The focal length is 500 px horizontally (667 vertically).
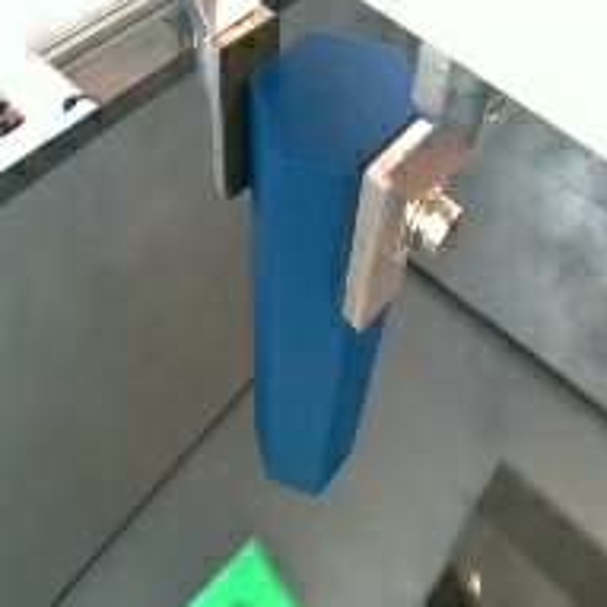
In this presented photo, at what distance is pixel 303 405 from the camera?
0.19 m

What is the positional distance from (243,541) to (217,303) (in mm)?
158

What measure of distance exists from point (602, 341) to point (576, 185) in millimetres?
114

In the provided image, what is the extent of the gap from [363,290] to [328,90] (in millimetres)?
42

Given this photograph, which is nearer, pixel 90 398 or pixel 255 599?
pixel 255 599

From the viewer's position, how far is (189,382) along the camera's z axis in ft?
1.42

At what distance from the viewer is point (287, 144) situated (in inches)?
4.94

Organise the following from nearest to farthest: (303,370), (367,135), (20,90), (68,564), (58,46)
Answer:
(367,135), (303,370), (68,564), (20,90), (58,46)

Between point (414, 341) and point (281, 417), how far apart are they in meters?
0.34

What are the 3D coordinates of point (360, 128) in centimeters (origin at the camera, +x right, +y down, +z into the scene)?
(1.4, -3.3, 13.0)

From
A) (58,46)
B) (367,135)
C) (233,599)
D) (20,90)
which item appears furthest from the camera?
(58,46)

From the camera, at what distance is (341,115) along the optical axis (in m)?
0.13

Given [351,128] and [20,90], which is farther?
[20,90]

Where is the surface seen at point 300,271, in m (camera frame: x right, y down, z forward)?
(-0.001, -0.007, 0.146)

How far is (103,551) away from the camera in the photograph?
39.0 centimetres

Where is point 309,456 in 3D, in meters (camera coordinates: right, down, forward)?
(0.002, 0.048, 0.208)

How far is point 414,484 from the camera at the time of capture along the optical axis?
1.434ft

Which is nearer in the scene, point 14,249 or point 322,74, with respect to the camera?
point 322,74

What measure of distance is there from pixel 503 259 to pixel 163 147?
0.34 metres

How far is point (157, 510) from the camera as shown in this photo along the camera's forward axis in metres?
0.41

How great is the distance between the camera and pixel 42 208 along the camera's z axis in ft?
1.20

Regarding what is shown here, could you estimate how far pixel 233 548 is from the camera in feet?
1.31

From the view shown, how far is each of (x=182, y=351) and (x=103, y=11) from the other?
0.65m
